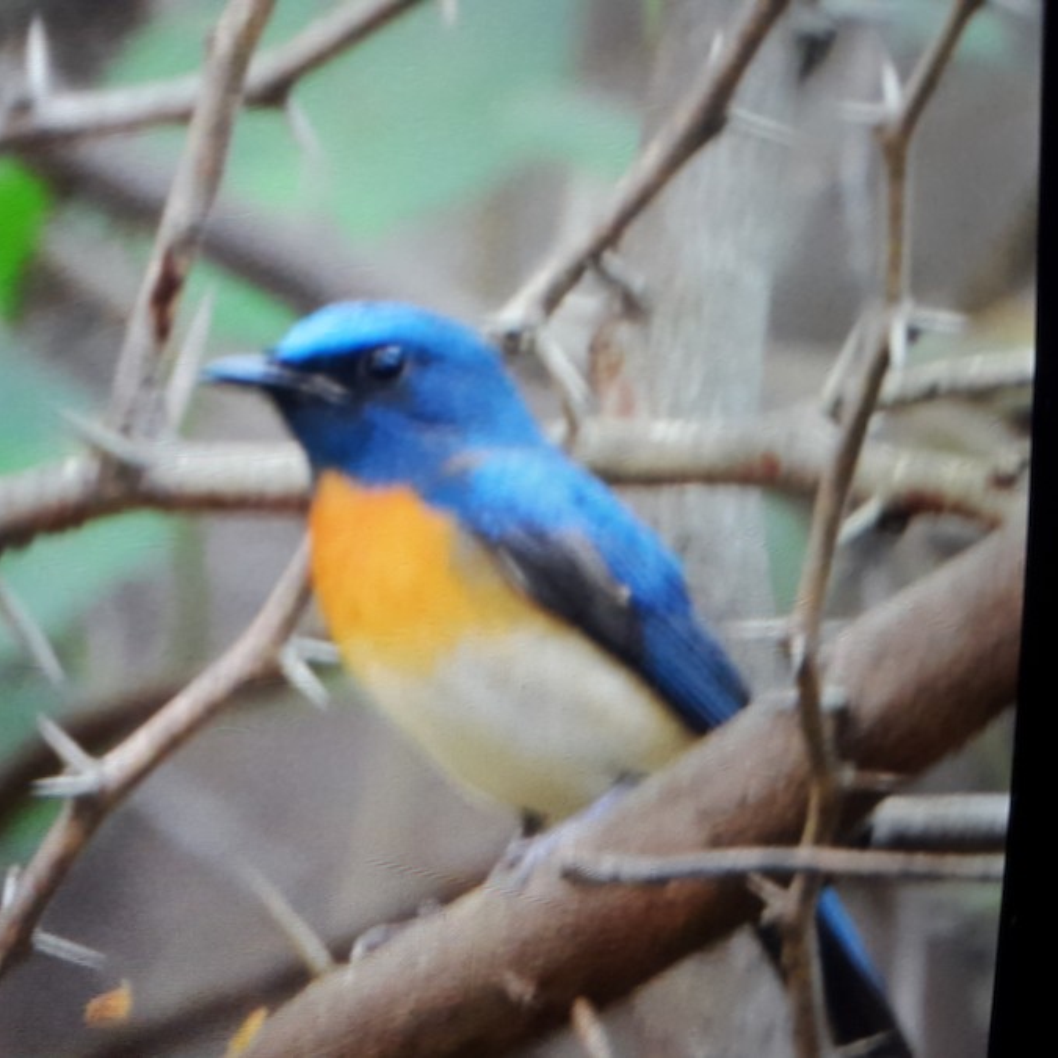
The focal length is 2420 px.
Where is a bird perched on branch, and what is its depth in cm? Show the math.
Position in the image: (500, 586)
Edges: (292, 331), (884, 1049)
Size in pixels = √((884 − 292)² + (1049 − 331)²) = 931 px
True size ≈ 12.5 cm
Distance = focal length × true size ÷ size in pixels = 2420 × 12.5 ÷ 931 = 32.5 cm
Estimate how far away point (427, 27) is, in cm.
33.0
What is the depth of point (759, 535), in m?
0.326
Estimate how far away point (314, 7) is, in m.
0.331
